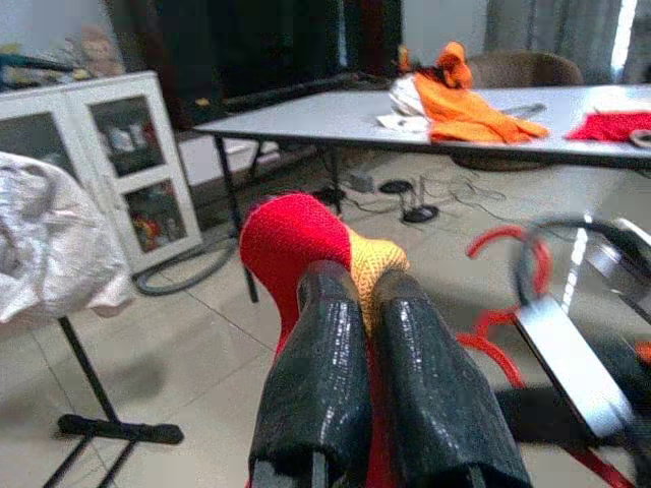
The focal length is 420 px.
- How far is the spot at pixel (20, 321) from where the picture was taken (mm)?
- Around 779 millimetres.
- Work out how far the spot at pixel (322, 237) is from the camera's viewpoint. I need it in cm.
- Around 10.2 centimetres.
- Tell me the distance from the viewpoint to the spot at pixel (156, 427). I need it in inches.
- Around 39.9 inches.
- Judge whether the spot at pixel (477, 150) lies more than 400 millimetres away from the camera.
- Yes.
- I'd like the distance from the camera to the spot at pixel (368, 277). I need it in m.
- Around 0.094 metres.
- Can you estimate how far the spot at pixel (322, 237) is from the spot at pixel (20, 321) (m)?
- Around 0.903 metres.
